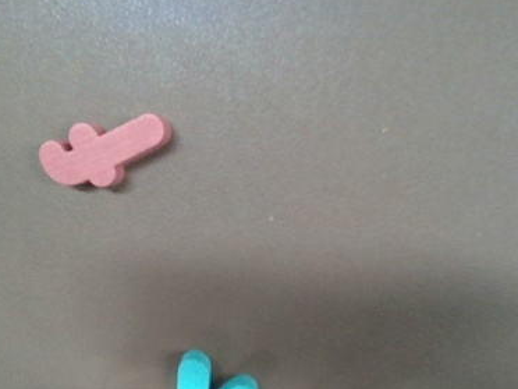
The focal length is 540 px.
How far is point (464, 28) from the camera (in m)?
0.13
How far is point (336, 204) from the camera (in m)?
0.14
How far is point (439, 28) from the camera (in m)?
0.14
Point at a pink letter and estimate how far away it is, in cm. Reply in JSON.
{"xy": [105, 149], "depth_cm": 13.7}
